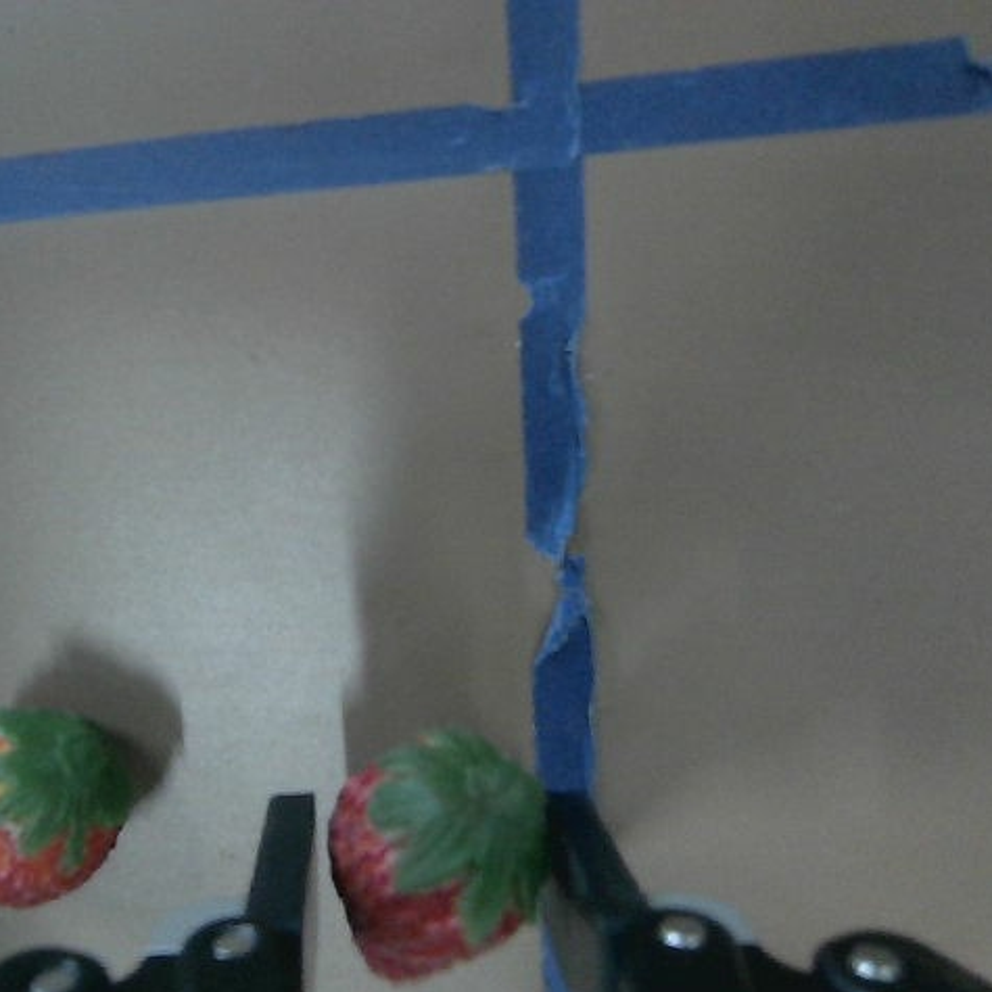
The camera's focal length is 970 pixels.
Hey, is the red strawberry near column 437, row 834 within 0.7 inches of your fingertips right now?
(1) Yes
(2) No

2

